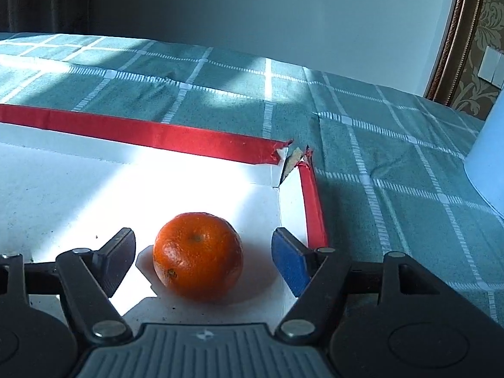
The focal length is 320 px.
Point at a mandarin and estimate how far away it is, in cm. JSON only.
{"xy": [196, 251], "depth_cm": 13.8}
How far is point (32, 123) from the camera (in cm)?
21.9
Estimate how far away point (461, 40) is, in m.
0.57
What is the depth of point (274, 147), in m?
0.21
